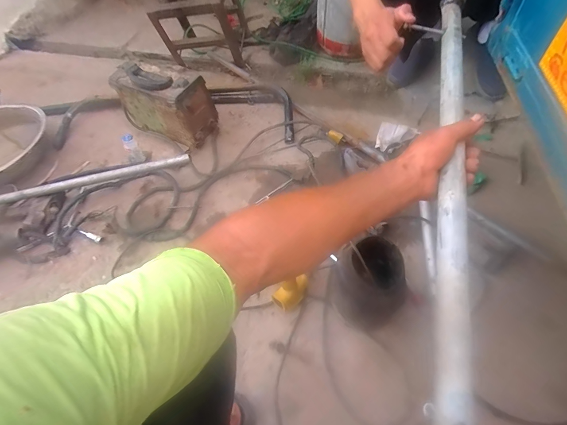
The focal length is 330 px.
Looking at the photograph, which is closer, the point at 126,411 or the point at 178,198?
the point at 126,411

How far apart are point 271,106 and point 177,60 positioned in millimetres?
601

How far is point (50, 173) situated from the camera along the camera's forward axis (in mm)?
1056

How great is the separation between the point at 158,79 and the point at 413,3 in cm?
73.6

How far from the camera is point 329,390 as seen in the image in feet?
2.061

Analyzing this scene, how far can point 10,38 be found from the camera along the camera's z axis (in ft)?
5.508

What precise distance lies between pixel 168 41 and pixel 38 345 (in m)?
1.471

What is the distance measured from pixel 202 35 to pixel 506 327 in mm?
1491

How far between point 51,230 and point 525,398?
1.160m

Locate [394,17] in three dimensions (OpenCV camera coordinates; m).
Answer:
(0.204, -0.357, 0.602)

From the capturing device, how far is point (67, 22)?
1.743 metres

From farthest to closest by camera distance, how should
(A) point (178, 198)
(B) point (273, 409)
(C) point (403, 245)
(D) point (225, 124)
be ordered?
(D) point (225, 124) → (A) point (178, 198) → (C) point (403, 245) → (B) point (273, 409)

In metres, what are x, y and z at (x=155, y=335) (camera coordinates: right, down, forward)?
(-0.081, 0.078, 0.209)

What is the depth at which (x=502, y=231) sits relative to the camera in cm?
80.2

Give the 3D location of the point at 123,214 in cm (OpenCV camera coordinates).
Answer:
(-44.6, 0.6, 91.9)

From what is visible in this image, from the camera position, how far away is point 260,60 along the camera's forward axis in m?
1.369

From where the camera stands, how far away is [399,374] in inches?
24.04

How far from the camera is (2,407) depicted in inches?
5.77

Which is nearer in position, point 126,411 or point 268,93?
point 126,411

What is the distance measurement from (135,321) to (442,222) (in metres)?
0.335

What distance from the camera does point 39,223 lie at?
911mm

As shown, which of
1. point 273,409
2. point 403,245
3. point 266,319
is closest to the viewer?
point 273,409

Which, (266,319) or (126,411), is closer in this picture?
(126,411)
